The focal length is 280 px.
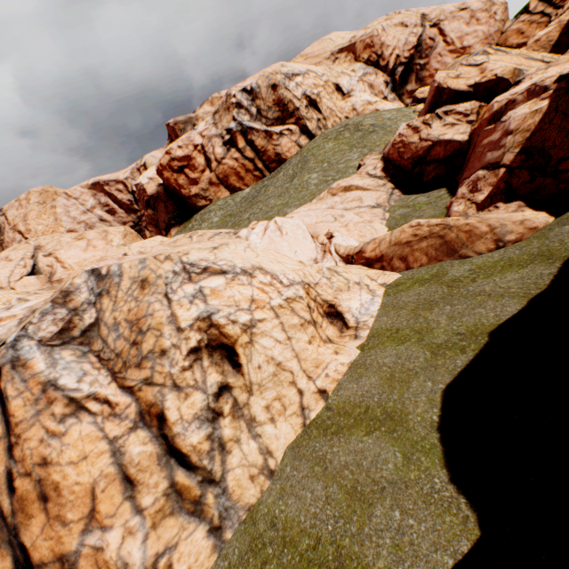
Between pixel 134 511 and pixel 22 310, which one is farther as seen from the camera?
pixel 22 310

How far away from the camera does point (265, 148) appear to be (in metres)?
43.8

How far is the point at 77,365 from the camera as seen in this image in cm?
794

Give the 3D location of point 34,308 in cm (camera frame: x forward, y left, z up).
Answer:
(1048, 922, -90)

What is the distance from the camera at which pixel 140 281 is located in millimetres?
8641

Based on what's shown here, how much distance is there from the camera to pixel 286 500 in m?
6.79

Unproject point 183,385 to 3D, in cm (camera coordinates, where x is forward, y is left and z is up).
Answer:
(729, 259, -259)

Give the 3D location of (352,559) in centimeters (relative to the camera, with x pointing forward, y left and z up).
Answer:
(517, -124, -500)

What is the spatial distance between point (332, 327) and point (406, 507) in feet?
19.5

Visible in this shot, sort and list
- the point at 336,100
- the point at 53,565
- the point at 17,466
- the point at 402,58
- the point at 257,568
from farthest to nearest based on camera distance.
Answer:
1. the point at 402,58
2. the point at 336,100
3. the point at 17,466
4. the point at 53,565
5. the point at 257,568

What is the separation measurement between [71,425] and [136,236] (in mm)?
39522

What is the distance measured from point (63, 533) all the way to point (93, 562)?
94 centimetres

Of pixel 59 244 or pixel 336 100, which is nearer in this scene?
pixel 59 244

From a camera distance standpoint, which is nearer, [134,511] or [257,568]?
[257,568]

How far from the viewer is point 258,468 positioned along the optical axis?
752 centimetres

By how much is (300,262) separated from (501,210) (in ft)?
28.0

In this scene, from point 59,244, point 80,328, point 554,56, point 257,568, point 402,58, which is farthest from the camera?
point 402,58

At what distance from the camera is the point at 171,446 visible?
692 cm

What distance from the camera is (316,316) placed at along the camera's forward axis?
391 inches

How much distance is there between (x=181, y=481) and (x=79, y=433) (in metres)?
2.71

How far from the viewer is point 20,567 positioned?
22.1 ft

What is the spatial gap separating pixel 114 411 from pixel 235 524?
4.06 m

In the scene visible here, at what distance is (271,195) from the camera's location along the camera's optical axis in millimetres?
33750
